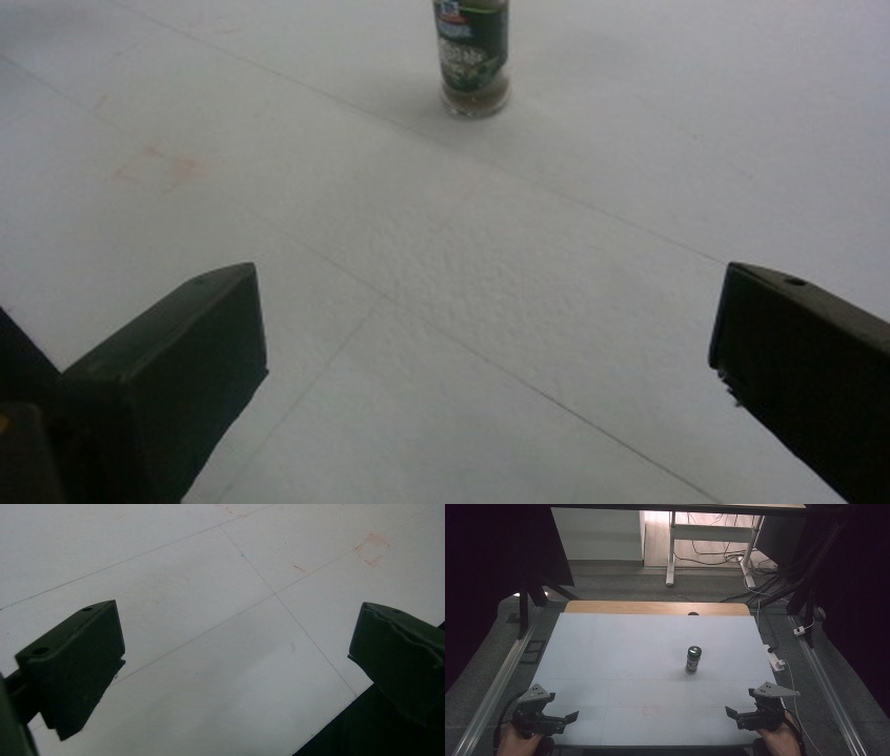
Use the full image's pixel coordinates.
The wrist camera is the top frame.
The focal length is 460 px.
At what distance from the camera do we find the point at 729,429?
164mm

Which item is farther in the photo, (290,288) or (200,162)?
(200,162)

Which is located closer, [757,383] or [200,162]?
[757,383]

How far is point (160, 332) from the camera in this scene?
0.065 metres

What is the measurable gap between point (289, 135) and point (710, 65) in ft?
0.833

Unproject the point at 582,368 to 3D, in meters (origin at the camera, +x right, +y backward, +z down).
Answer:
(0.055, -0.181, 0.047)

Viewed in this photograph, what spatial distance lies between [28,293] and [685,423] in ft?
1.007

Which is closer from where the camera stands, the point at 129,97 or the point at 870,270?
the point at 870,270

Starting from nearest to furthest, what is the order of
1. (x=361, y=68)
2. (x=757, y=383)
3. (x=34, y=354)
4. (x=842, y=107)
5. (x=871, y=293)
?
(x=757, y=383) → (x=871, y=293) → (x=34, y=354) → (x=842, y=107) → (x=361, y=68)

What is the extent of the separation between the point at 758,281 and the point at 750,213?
15.9 centimetres

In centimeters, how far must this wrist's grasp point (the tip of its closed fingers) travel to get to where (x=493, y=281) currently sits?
9.4

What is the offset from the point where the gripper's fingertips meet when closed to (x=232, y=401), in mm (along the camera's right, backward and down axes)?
(-45, 34, 19)

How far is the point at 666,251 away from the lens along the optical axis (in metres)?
0.205

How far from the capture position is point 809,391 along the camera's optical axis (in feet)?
0.235

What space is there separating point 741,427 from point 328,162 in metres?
0.227

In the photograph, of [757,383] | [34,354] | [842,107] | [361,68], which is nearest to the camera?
[757,383]

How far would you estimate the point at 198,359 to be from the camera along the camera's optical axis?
0.070 m

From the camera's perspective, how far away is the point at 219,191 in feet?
0.831

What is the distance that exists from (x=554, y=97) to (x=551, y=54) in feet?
0.141

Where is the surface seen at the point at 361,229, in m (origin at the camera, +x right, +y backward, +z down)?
(-0.041, -0.229, -0.011)

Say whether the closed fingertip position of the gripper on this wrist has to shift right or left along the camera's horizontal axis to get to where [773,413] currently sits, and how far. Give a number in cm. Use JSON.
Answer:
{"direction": "right", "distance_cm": 4.9}

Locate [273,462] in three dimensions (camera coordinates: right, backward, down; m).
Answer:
(-0.065, -0.173, 0.081)

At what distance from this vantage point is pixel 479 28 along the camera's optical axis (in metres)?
0.217

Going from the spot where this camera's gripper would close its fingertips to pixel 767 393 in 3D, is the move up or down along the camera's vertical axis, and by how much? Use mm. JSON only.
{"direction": "down", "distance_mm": 19}

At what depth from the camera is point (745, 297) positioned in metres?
0.083

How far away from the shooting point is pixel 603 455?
0.164 meters

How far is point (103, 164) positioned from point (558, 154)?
10.62 inches
